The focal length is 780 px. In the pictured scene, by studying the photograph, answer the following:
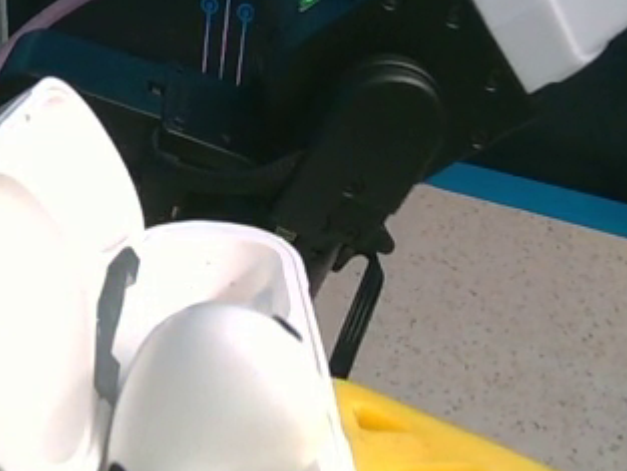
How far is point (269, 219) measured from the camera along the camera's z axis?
0.225 m

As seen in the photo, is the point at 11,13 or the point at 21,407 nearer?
the point at 21,407

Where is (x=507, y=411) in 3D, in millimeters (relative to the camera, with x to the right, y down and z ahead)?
(109, 99, 484)

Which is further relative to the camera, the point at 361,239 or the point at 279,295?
the point at 361,239

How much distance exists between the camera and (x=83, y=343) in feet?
0.210

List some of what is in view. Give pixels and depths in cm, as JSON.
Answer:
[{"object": "open case", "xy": [155, 465], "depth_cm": 5.7}]

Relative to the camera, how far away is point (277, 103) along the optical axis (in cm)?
21.3

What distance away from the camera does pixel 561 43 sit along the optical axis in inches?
8.33

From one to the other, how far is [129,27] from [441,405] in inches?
19.14

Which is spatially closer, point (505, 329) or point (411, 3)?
point (411, 3)

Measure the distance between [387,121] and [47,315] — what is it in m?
0.152

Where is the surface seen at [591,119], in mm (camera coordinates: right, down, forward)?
(230, -99, 685)

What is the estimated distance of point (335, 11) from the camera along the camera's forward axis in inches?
8.00

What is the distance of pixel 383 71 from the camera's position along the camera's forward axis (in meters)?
0.197

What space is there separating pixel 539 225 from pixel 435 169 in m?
0.449

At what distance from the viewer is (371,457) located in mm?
72

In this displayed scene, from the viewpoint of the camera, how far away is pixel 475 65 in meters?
0.211

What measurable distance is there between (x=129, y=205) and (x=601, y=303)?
1.775 ft
